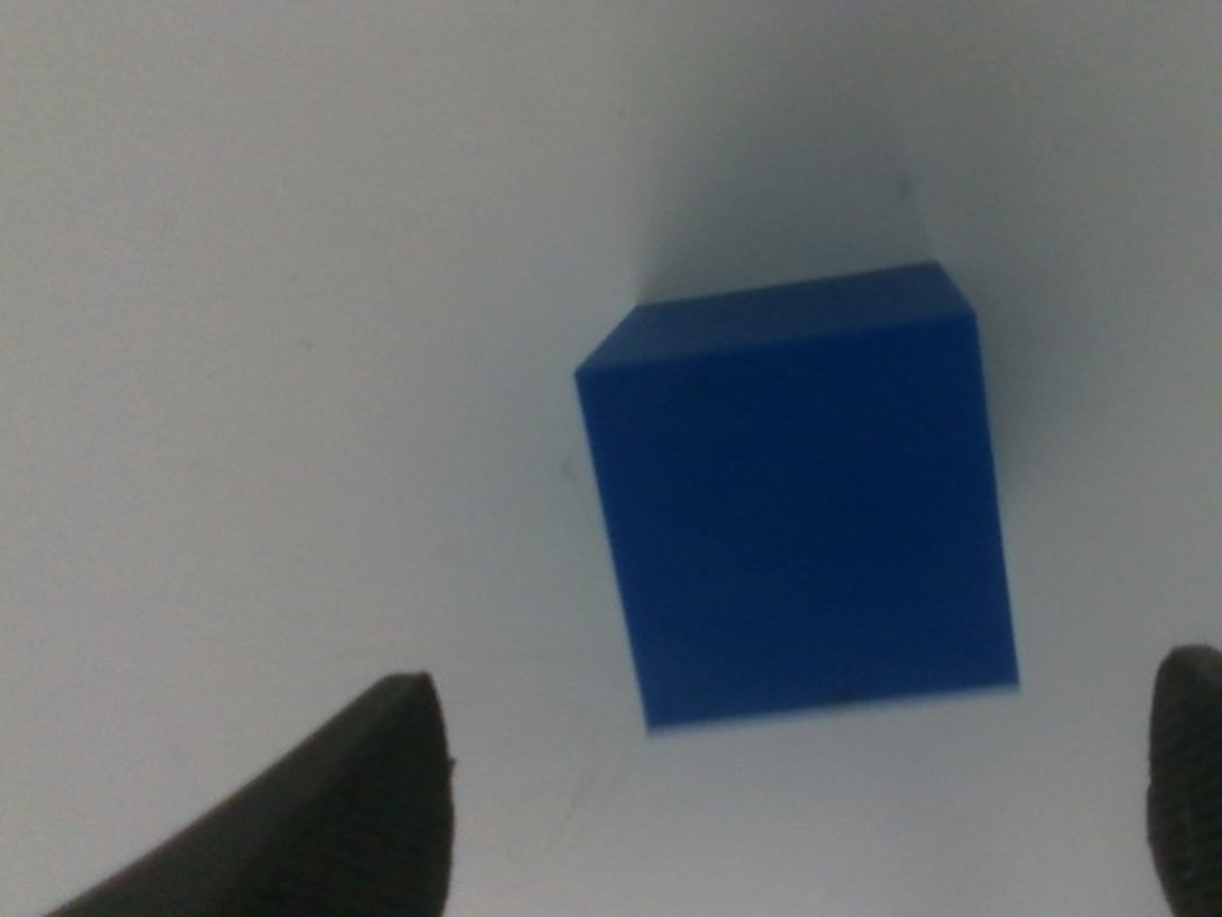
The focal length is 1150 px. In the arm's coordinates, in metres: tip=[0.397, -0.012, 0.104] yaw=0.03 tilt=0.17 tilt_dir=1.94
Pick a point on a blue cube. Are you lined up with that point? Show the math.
Blue cube: at (798, 497)
Spot straight below the gripper: (824, 631)
Error right in the picture ≈ -0.002 m
Error up in the picture ≈ 0.018 m
Picture right, in the arm's axes = (cos(yaw), sin(yaw)) = (cos(0.03), sin(0.03)) = (1.000, 0.030)
Picture up, in the arm's axes = (-sin(yaw), cos(yaw)) = (-0.030, 1.000)
Move = error right × picture right + error up × picture up = -0.002 × (1.000, 0.030) + 0.018 × (-0.030, 1.000) = (-0.003, 0.018) m
Target = tip + move = (0.397, -0.012) + (-0.003, 0.018) = (0.394, 0.006) m
Distance to move = √((-0.003)² + 0.018²) = 0.018 m
Lined up (within 0.02 m)? 0.018 < 0.02, so yes
